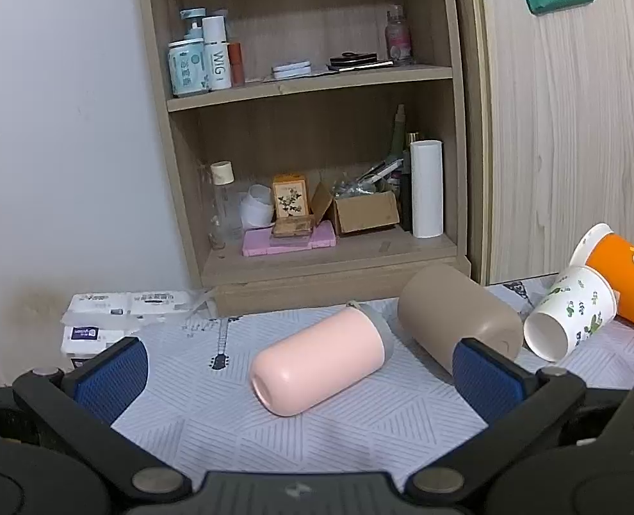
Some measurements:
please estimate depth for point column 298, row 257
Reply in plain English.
Close to 34.9 inches.
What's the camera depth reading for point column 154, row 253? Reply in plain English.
Roughly 46.6 inches from the viewpoint.
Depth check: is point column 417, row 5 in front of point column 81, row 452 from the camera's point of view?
No.
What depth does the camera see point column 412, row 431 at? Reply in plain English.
Looks like 14.2 inches.
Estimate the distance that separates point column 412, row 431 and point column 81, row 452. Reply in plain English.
Close to 13.2 inches.
